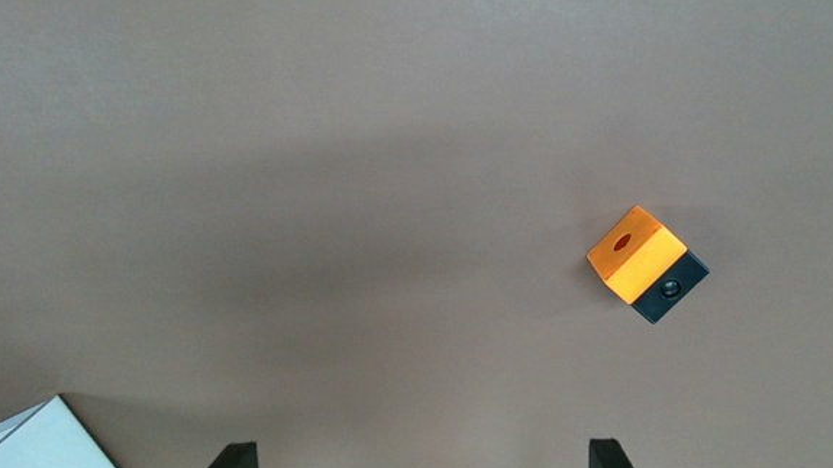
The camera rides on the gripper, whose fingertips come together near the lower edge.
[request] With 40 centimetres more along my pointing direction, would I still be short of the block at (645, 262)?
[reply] No
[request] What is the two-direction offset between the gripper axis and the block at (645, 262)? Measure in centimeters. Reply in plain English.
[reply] Needs 17.4 centimetres to the right and 0.6 centimetres up to point at the block at (645, 262).
